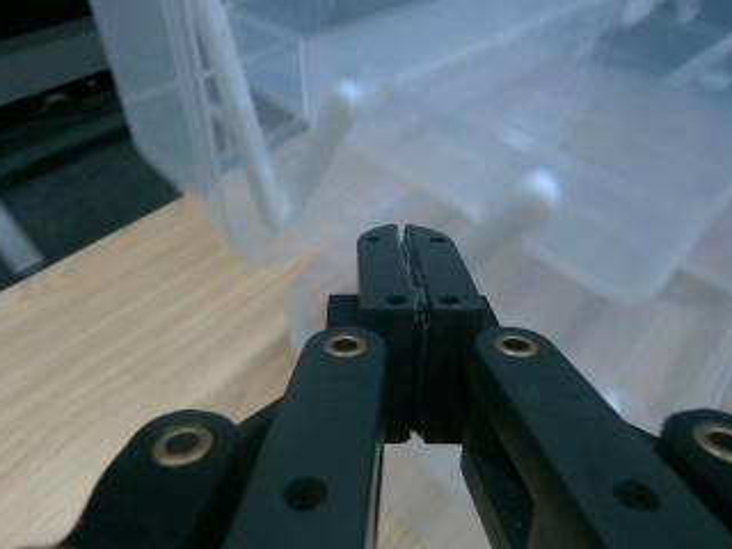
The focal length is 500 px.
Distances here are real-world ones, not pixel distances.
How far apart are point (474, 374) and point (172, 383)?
0.828 feet

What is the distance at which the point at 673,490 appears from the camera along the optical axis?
0.164ft

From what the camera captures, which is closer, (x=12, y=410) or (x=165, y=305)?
(x=12, y=410)

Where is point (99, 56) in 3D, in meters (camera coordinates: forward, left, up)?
(1.469, 0.794, 0.650)

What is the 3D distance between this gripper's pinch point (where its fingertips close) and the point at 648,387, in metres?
0.256

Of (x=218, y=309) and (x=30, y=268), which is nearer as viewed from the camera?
(x=218, y=309)

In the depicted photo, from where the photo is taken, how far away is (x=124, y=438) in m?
0.265

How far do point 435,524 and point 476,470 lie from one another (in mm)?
182

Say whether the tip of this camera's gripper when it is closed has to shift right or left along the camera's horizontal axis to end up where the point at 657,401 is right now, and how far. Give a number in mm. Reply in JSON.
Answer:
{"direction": "right", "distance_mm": 164}

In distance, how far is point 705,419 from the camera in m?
0.061

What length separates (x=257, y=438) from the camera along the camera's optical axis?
70 mm

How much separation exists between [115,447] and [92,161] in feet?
5.206

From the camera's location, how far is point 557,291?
34.4 centimetres

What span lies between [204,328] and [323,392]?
270 millimetres

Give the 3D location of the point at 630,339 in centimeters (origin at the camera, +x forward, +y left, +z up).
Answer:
(32.2, -17.2, -4.3)

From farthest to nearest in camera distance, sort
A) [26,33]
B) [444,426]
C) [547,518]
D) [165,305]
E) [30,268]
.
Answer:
[26,33] > [30,268] > [165,305] > [444,426] > [547,518]

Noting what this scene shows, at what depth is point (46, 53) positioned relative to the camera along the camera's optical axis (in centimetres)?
135.6

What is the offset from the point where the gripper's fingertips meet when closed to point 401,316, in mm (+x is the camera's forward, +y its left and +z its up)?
(-27, 4, -5)

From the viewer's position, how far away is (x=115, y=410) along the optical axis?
0.276m

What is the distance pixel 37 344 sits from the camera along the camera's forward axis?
0.305m

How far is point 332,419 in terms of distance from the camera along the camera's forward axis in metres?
0.061

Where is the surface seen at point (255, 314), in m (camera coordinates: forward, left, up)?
(0.326, 0.073, -0.026)

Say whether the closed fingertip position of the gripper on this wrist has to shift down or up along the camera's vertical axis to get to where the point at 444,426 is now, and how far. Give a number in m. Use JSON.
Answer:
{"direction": "down", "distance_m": 0.026}

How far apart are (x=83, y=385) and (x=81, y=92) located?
194.4 centimetres

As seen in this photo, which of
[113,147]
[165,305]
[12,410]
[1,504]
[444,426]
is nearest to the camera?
[444,426]

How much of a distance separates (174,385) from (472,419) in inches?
9.64

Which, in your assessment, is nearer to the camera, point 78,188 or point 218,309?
point 218,309
